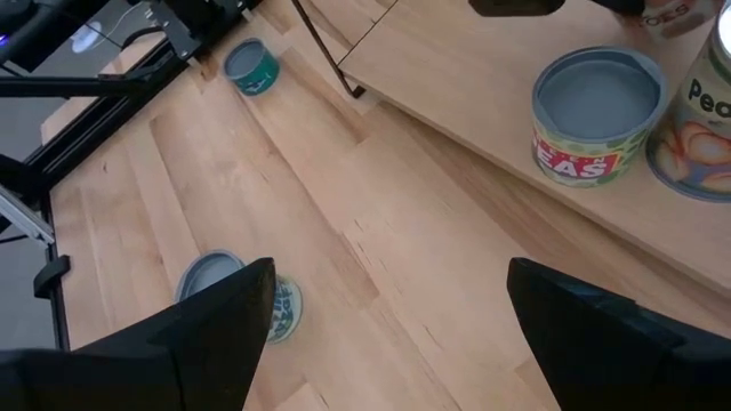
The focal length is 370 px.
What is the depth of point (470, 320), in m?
0.281
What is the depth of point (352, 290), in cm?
32.5
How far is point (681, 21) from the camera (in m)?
0.224
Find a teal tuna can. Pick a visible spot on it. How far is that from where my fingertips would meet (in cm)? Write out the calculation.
Where the fingertips would meet: pixel (399, 272), depth ≈ 10.9 cm
Teal tuna can: pixel (252, 64), depth ≈ 45.4 cm
Forward = object depth − fingertip depth = 45.4 − 10.9 = 34.5 cm
Right of the fingertips ≈ -14.6 cm
Down from the fingertips ≈ -19.6 cm
Total distance = √(forward² + right² + down²) = √(34.5² + (-14.6)² + (-19.6)²) = 42.3 cm
